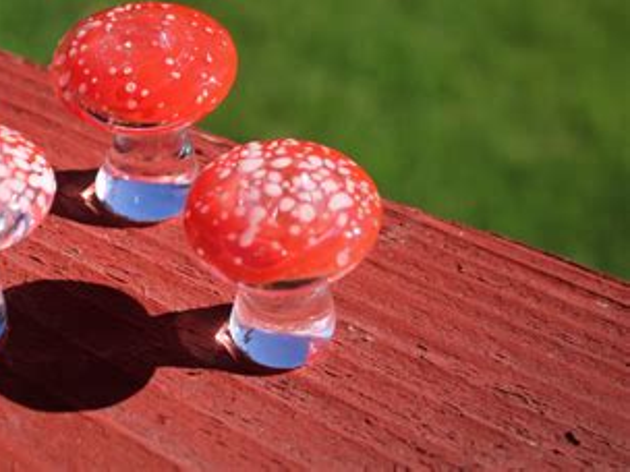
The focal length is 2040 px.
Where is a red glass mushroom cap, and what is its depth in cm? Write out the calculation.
Location: (282, 212)
Edges: (185, 216), (380, 210)
Span in pixels = √((380 - 185)² + (216 - 210)²) = 195 px
Real span ≈ 2.4 cm
Depth = focal length · real span / span in pixels = 2040 · 2.4 / 195 = 25.1 cm
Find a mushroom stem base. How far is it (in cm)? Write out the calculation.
Location: (282, 323)
Edges: (231, 336), (334, 309)
Span in pixels = √((334 - 231)² + (336 - 309)²) = 106 px
Real span ≈ 1.4 cm
Depth = focal length · real span / span in pixels = 2040 · 1.4 / 106 = 26.9 cm
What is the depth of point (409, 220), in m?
0.30
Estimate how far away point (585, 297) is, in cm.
28.2
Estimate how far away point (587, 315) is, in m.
0.28
